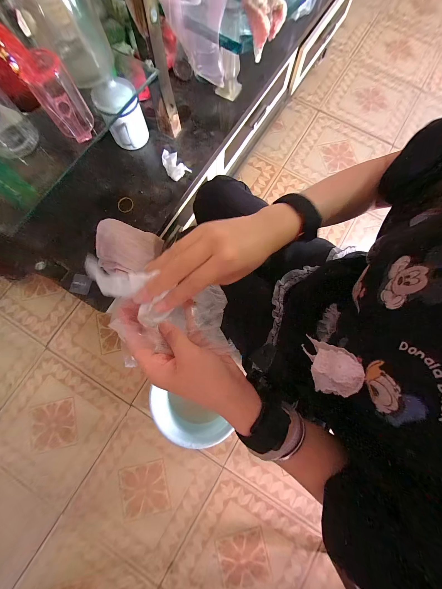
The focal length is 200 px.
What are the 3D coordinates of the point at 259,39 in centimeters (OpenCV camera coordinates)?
(8.6, -56.4, 45.2)

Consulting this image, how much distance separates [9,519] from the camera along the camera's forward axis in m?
0.73

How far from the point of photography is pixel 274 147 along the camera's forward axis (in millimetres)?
1022

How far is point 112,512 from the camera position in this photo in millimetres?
731

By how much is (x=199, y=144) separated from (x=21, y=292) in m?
0.96

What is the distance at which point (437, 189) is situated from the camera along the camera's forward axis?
23.4 centimetres

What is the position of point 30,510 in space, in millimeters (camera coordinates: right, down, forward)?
(-692, 787, 742)

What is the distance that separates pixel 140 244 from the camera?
0.52m

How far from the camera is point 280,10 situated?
0.44m

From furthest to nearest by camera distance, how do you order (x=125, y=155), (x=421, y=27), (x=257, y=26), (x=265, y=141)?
(x=421, y=27)
(x=265, y=141)
(x=125, y=155)
(x=257, y=26)

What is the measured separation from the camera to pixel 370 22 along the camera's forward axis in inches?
50.17

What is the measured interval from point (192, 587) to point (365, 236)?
48.36 inches

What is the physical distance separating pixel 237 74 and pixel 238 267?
2.501 ft

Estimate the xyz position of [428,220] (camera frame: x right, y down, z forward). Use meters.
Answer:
(0.253, -0.091, 0.249)

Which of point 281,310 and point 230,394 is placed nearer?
point 230,394

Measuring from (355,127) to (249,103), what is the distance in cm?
76.9

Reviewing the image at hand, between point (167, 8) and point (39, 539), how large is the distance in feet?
5.26

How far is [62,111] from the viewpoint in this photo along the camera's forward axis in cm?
35.4

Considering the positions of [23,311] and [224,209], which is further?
[23,311]

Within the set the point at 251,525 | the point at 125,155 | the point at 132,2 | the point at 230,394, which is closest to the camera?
the point at 230,394

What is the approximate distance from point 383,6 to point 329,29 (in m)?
0.92

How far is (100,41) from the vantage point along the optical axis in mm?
413

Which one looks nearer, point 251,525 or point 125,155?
point 125,155
